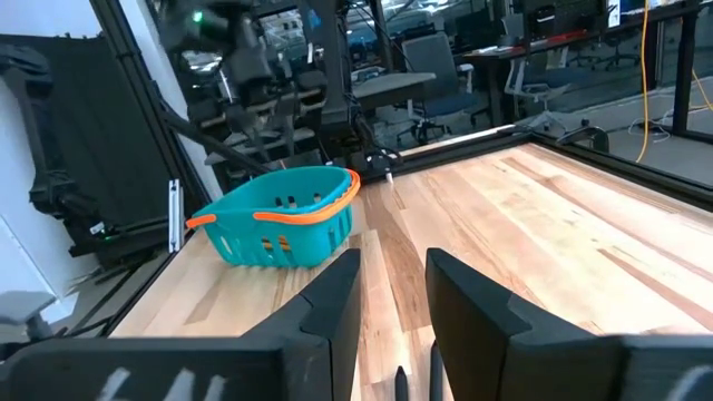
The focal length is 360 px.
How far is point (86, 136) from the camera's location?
2.004 meters

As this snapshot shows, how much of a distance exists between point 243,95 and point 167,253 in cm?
39.8

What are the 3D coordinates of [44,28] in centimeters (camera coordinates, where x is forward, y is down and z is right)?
(215.7, -104.5, -191.3)

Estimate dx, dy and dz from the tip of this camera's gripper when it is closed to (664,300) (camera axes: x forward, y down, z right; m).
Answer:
(0.204, 0.068, 0.256)

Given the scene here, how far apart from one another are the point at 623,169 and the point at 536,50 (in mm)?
2403

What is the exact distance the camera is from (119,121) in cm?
221.8

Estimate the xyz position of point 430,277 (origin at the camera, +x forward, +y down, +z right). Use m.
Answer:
(0.100, 0.021, 0.019)

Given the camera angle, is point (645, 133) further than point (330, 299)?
Yes

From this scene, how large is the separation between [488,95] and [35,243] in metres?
3.388

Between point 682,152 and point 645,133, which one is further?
point 645,133

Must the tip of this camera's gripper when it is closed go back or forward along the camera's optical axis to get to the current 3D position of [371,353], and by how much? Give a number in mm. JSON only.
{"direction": "forward", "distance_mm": 220}

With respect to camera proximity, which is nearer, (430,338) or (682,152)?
(430,338)

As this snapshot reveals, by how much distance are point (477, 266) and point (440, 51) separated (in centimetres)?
312.5

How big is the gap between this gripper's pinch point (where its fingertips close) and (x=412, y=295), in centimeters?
29.9

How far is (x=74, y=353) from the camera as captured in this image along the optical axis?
34 millimetres

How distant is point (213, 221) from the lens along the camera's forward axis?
1.619 ft

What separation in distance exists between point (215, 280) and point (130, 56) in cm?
44.6

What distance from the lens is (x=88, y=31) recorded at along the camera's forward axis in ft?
7.703

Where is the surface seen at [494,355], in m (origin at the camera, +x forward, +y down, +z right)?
(0.064, 0.028, 0.024)

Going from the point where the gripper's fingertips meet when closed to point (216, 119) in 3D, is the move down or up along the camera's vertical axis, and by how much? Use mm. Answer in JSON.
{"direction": "up", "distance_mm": 124}

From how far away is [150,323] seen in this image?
0.463 meters

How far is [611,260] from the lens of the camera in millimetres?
375

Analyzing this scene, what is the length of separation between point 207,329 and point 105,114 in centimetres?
227.7

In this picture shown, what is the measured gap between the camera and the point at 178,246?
69.9cm

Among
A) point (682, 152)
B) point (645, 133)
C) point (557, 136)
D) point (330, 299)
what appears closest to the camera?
point (330, 299)

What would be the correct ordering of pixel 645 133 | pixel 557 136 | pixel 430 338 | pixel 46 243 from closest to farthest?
pixel 430 338 < pixel 557 136 < pixel 46 243 < pixel 645 133

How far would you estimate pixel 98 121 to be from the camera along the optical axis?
208.7 centimetres
